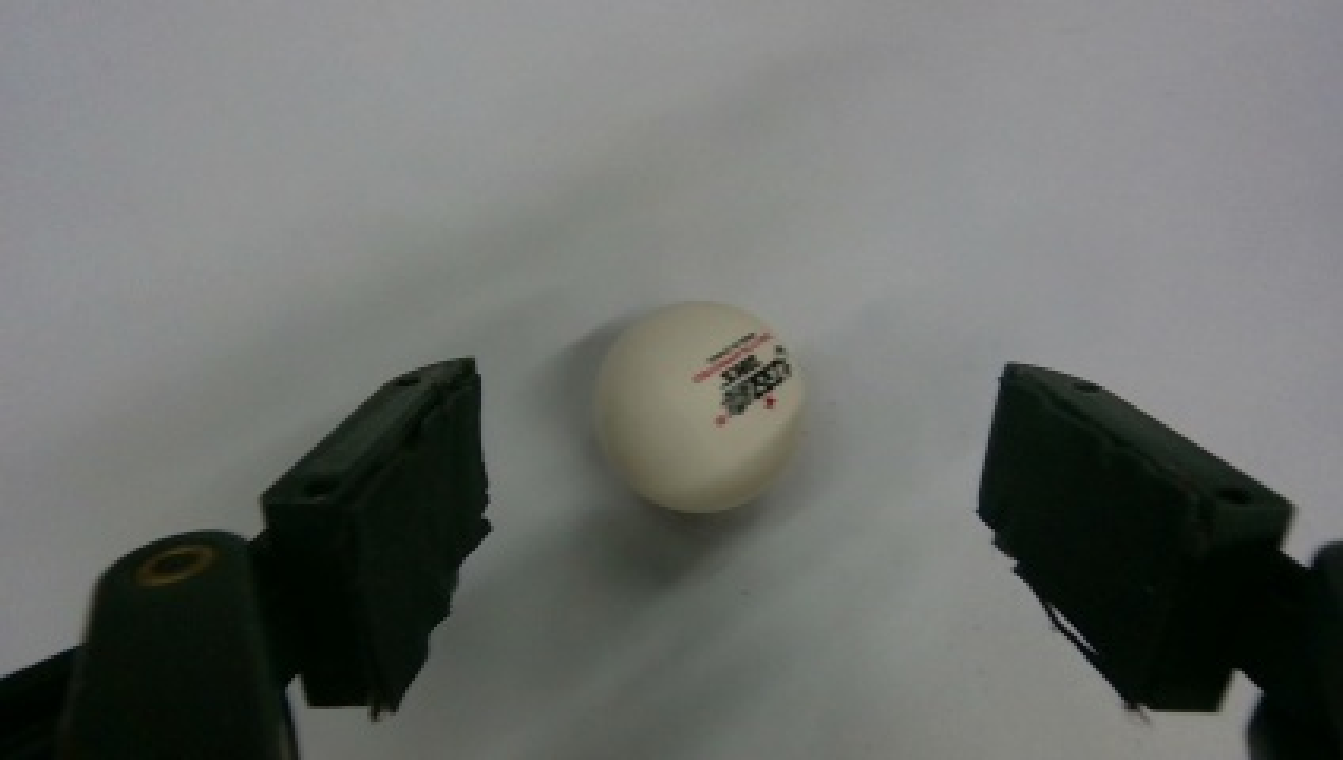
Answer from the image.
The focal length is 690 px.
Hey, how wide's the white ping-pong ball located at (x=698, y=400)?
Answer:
36 millimetres
